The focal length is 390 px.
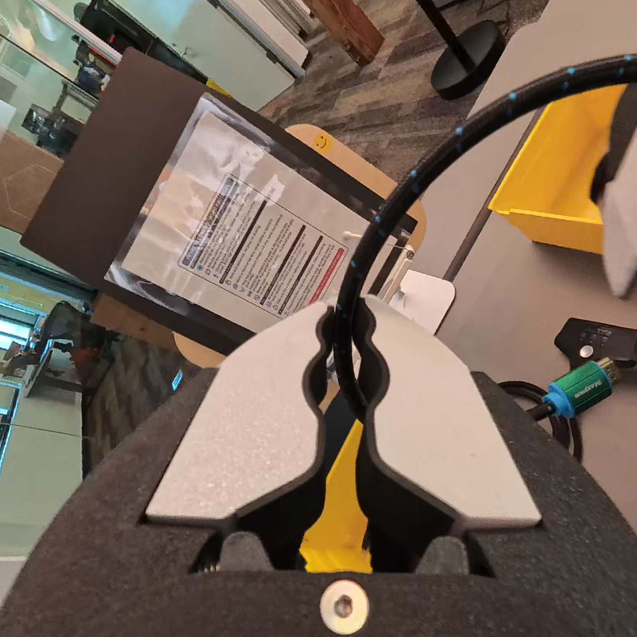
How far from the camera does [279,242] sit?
0.52m

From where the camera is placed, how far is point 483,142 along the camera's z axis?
0.71m

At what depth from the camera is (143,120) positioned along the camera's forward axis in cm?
52.0

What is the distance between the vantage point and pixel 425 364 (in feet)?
0.31

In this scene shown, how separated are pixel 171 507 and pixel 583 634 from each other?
60 millimetres

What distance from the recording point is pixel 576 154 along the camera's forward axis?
0.54 m

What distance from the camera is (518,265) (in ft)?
1.82

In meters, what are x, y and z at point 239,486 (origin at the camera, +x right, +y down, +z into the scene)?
(-0.013, 0.029, 0.068)

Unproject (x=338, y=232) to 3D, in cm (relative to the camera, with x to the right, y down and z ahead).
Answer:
(3.0, -11.5, 52.9)

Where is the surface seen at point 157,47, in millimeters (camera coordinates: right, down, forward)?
(-1957, -3355, 5180)

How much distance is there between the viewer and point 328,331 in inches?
4.68

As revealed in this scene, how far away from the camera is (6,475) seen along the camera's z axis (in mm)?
3870

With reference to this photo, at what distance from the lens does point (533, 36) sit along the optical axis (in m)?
0.72

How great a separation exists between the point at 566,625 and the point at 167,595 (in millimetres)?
50
